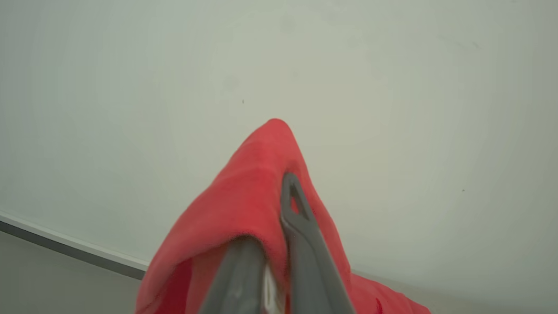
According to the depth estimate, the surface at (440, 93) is 52.7 cm from the camera.
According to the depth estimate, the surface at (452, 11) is 48.9 cm from the camera.
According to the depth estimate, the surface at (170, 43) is 60.1 cm from the camera.
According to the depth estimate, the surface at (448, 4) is 48.8 cm from the camera.
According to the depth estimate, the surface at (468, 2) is 47.9 cm from the camera.
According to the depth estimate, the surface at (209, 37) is 58.4 cm from the camera.
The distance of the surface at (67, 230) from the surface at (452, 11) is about 113.0 cm.
